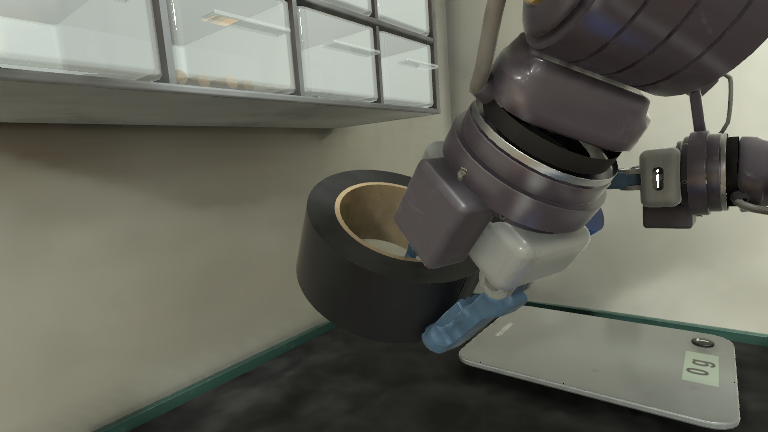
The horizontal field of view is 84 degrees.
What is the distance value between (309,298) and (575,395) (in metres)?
0.26

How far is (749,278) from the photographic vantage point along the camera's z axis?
0.58 m

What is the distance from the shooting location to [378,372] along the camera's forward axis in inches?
17.18

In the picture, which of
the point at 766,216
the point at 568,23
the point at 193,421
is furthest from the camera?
the point at 766,216

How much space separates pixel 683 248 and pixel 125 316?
70.9 cm

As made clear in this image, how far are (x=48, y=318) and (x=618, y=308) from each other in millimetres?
733

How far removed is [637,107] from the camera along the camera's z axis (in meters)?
0.15

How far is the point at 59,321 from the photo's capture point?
1.100 feet

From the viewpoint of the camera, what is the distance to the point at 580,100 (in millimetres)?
149

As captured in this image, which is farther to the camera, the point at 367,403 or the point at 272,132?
the point at 272,132

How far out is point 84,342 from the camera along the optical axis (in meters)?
0.35

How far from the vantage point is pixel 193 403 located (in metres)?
0.40

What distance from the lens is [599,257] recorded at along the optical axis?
2.277 feet

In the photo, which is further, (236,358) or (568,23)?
(236,358)

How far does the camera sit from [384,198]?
301 mm

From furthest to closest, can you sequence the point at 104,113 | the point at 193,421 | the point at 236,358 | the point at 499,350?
1. the point at 236,358
2. the point at 499,350
3. the point at 193,421
4. the point at 104,113

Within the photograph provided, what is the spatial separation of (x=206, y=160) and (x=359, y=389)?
0.27 m

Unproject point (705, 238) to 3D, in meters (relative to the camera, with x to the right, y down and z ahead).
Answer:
(0.455, 0.032, 0.605)

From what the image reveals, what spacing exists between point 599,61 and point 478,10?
0.70 metres

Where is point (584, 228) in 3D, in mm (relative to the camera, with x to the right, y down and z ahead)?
(86, 5, 183)

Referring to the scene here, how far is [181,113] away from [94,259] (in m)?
0.14

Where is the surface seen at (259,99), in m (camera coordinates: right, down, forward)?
(-0.083, -0.078, 0.286)

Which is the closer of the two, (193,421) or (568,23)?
(568,23)
